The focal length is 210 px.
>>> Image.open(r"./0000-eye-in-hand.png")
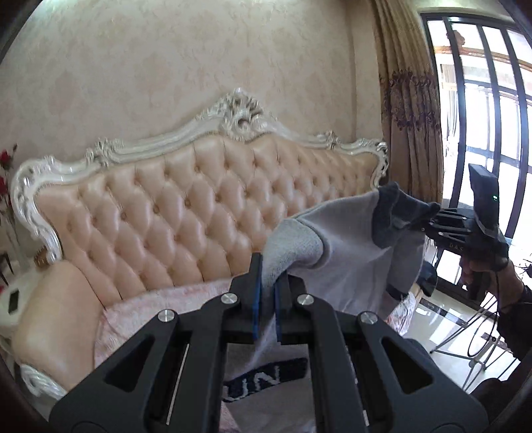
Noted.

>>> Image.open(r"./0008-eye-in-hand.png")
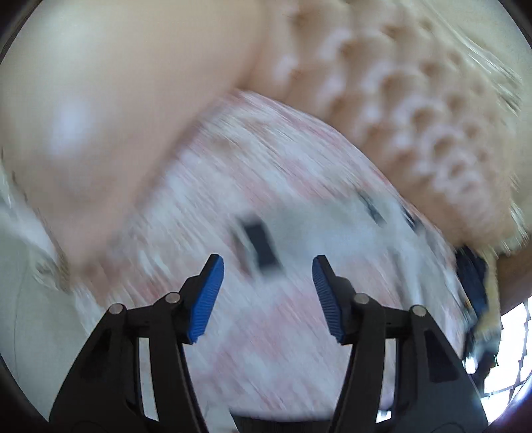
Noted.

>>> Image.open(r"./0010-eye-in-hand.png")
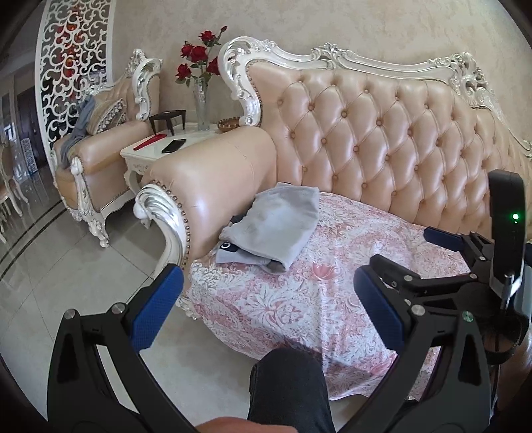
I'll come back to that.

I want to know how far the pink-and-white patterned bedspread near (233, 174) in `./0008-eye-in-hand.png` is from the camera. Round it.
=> around 0.24 m
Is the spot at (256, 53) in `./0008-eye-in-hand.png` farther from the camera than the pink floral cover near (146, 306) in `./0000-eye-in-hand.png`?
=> no
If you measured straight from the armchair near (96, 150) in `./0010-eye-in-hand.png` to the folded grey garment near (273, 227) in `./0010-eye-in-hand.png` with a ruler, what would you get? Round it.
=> around 1.17 m
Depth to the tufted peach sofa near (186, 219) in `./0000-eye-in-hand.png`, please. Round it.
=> around 0.72 m
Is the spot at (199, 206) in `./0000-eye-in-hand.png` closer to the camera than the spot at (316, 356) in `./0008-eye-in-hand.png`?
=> no
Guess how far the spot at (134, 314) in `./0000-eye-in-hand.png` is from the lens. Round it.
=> around 0.58 m
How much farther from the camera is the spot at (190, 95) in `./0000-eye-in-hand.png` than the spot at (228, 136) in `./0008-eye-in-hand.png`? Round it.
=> 0.56 m
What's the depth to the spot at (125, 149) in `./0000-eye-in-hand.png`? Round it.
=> around 0.69 m
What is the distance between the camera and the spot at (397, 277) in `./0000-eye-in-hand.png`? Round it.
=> around 0.19 m
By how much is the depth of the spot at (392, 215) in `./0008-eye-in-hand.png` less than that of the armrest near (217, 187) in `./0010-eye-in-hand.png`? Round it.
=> 0.17 m
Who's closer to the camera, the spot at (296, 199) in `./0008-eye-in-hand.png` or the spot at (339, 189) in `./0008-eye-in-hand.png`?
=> the spot at (296, 199) in `./0008-eye-in-hand.png`
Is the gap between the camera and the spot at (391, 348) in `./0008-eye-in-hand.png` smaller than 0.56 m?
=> yes
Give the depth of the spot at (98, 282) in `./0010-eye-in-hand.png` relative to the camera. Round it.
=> around 0.85 m
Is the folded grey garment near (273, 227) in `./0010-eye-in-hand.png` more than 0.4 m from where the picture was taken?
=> yes
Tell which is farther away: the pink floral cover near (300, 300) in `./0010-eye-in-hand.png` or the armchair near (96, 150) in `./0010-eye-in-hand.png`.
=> the armchair
